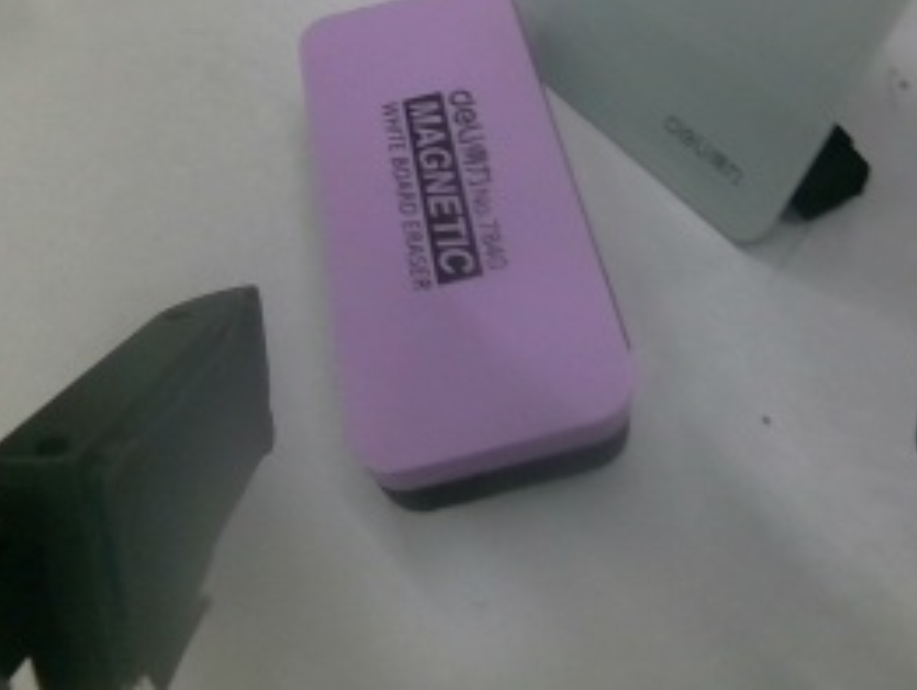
Could you tell me the width of the purple whiteboard eraser seen at (x=484, y=366)? Reply in plain English.
Answer:
The purple whiteboard eraser seen at (x=484, y=366) is roughly 0.048 m across.
What is the longest measurement of the purple whiteboard eraser seen at (x=484, y=366)? Reply in plain English.
Answer:
The longest side of the purple whiteboard eraser seen at (x=484, y=366) is approximately 0.110 m.
How far away does the purple whiteboard eraser seen at (x=484, y=366) sit from the point where this was shot? Reply in plain English.
Answer:
The depth at the purple whiteboard eraser seen at (x=484, y=366) is 0.129 m.
